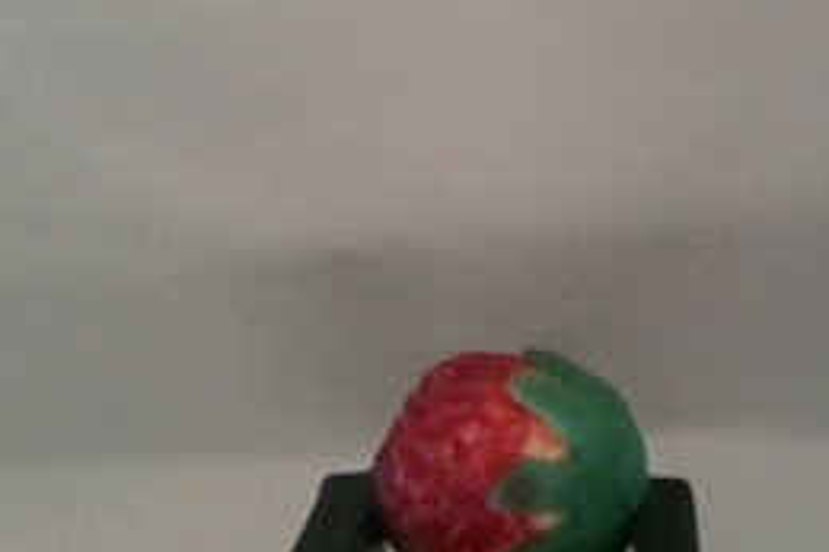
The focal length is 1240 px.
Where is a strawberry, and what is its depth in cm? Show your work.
Location: (511, 477)
Opposite edges: (374, 489), (642, 489)
Size in pixels = 642 - 374 = 268 px
Physical size ~ 3.1 cm
Depth = focal length * physical size / size in pixels = 1240 * 3.1 / 268 = 14.3 cm
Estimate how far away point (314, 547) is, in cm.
13.9
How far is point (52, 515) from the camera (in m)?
0.200
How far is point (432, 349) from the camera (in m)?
0.188
